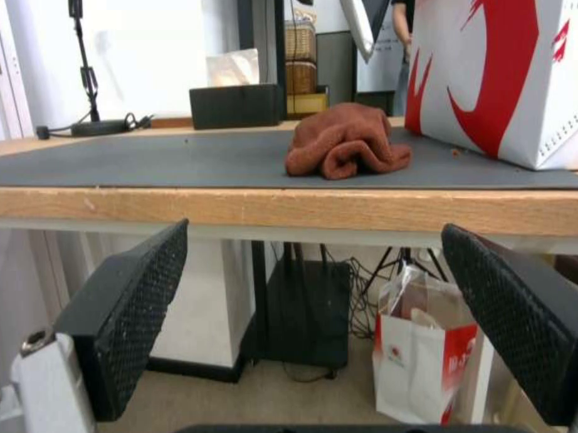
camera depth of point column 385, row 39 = 2.30 meters
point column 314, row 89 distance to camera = 2.59 meters
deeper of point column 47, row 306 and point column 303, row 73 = point column 303, row 73
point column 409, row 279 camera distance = 1.16 meters
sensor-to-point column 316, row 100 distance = 2.39 meters
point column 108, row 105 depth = 1.01 meters
